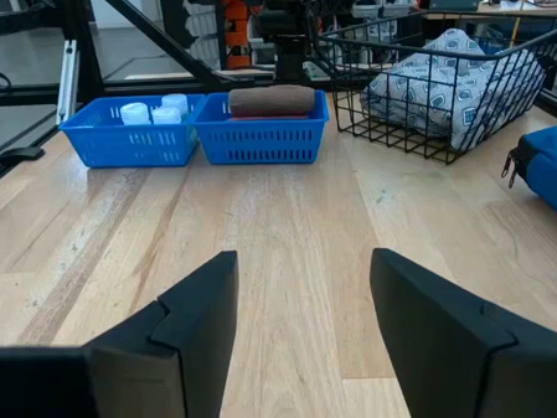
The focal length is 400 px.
What's the along-axis gap between the gripper tips and the brown roll located at (283,99)?
A) 100.0 centimeters B) 63.4 centimeters C) 40.2 centimeters
C
